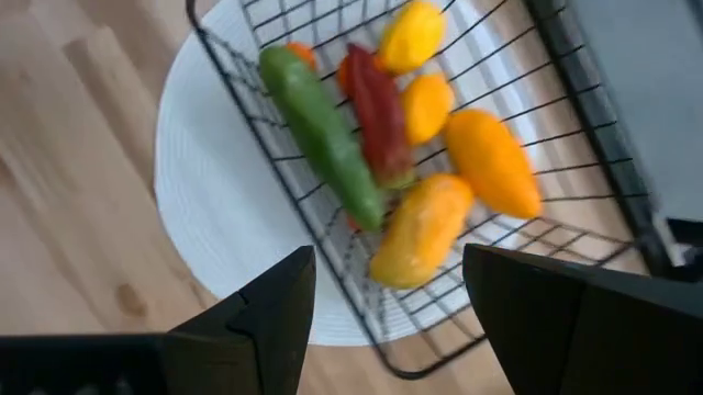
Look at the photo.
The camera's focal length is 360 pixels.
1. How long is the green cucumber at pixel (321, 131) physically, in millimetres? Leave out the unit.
170
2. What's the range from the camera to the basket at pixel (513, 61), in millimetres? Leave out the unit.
366
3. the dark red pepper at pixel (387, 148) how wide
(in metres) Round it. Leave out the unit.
0.04
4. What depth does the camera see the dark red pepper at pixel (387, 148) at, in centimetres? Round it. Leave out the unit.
29
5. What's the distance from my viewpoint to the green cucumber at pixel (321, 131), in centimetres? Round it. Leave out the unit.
28
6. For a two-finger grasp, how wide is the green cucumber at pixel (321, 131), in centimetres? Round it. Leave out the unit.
4
